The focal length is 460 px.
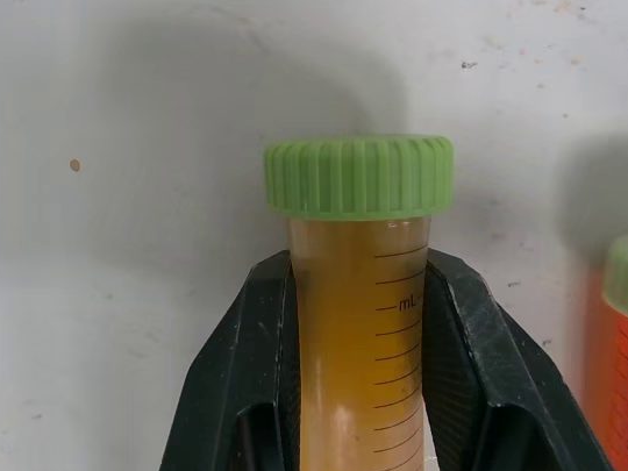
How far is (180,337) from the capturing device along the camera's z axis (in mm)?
111

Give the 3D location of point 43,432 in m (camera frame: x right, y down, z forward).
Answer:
(-0.071, 0.052, 0.120)

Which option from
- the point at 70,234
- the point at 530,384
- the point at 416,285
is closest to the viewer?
the point at 530,384

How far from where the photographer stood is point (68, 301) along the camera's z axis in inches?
4.31

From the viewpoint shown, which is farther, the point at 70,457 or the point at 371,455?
the point at 70,457

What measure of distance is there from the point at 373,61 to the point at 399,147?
2.7 cm

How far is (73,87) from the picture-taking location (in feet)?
0.31

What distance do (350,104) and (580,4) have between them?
49mm

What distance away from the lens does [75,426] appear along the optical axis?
11.9 cm

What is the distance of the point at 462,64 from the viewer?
0.09m

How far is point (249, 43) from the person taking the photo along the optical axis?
91mm

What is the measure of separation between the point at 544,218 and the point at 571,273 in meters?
0.01

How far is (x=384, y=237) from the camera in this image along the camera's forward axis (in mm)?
78

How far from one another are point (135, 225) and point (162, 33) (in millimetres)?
42

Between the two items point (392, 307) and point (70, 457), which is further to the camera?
point (70, 457)

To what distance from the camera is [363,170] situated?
0.244 feet

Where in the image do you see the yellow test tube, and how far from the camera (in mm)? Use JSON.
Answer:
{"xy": [361, 327], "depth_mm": 81}

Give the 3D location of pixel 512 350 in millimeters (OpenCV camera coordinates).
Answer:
(28, 16, 66)
